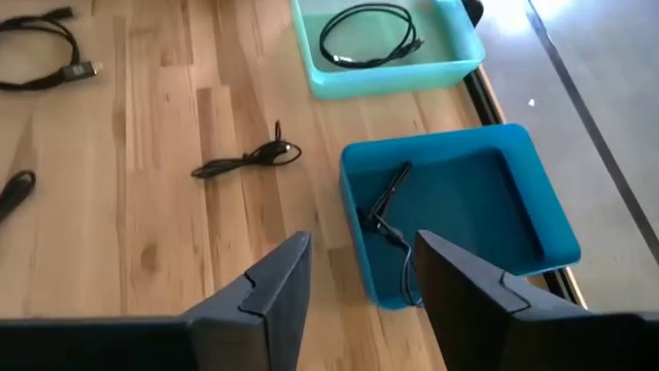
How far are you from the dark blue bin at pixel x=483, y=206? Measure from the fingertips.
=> About 40.0 cm
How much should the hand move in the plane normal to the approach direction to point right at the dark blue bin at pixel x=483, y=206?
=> 19.3 cm to the right, 13.2 cm down
